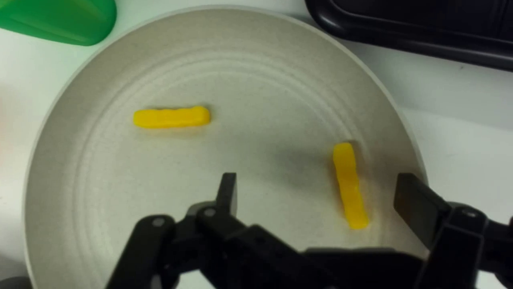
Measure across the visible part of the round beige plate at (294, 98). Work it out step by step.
Actual size ≈ 23.5 cm
Edges: (32, 161), (401, 121)
Apparent size = √((401 - 32)² + (161 - 121)²) = 371 px
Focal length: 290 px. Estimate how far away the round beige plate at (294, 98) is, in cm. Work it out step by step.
Distance = focal length · actual size / apparent size = 290 · 23.5 / 371 = 18.4 cm
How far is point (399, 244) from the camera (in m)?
0.174
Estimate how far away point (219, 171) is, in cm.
20.7
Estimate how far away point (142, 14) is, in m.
0.230
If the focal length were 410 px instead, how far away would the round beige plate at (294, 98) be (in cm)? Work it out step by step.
Distance = focal length · actual size / apparent size = 410 · 23.5 / 371 = 26.0 cm
